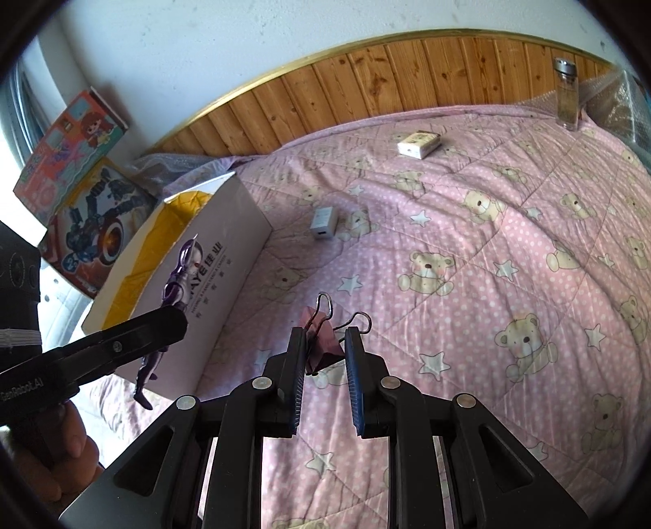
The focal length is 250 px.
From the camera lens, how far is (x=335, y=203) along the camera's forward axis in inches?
15.23

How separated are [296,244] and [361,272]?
11.9 cm

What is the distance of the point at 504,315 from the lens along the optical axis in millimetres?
186

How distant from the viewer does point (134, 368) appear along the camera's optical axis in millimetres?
192

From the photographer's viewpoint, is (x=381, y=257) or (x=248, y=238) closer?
(x=381, y=257)

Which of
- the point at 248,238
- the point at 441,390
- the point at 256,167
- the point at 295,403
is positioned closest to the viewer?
the point at 295,403

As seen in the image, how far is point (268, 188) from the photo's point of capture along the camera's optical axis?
0.52 meters

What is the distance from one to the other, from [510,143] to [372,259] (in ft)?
1.24

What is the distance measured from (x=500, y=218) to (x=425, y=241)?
10.4cm

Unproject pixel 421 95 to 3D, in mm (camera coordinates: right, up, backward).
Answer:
(245, 430, -472)

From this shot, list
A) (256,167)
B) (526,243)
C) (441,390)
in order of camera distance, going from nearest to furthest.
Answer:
(441,390), (526,243), (256,167)

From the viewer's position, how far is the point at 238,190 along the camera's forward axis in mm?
331

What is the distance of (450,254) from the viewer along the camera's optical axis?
253 millimetres

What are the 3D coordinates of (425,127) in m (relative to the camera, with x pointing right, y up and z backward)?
(0.233, 0.320, -0.466)

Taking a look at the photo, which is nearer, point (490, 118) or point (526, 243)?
point (526, 243)

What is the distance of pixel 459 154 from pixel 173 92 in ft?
2.72

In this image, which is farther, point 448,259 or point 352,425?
point 448,259

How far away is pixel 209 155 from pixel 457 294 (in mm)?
845

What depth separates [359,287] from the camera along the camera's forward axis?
27.5cm

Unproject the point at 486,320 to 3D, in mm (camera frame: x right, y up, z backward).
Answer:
(152, -47, -193)

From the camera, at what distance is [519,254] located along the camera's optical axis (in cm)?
21.4

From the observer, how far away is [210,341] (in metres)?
0.29

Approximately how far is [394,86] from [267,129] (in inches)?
14.87
